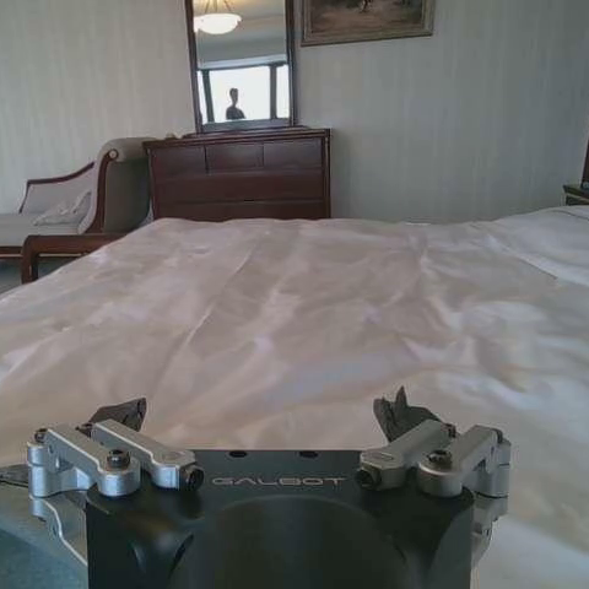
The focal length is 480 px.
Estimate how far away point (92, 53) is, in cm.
335.6
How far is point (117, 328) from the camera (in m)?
0.755
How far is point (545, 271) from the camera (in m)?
0.927
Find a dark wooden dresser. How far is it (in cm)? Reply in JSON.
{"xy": [248, 174], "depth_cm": 297.3}
